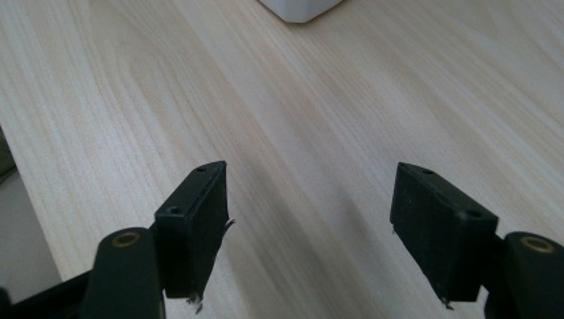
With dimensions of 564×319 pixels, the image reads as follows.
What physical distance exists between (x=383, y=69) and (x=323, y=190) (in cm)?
7.1

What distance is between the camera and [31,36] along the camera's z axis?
0.155m

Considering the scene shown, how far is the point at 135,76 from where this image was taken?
14.7 cm

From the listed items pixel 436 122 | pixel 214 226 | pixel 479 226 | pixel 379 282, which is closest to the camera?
pixel 479 226

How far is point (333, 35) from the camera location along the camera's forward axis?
6.02 inches

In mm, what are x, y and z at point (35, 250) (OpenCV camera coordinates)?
(-177, 65, 206)

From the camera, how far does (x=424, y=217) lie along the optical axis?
0.080m

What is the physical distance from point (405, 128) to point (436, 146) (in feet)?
0.056

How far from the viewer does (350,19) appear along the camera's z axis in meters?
0.156

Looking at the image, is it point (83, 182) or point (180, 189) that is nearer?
point (180, 189)

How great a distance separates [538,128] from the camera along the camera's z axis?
0.138m

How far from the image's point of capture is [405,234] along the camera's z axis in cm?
9.1

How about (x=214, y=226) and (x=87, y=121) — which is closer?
(x=214, y=226)

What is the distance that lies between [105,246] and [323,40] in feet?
0.445

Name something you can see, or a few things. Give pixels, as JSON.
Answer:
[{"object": "box", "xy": [299, 11]}]

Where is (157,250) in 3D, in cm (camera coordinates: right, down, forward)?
(-2.9, 2.1, 6.8)

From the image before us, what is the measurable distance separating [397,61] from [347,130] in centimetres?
4.8

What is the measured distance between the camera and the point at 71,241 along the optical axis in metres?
0.125
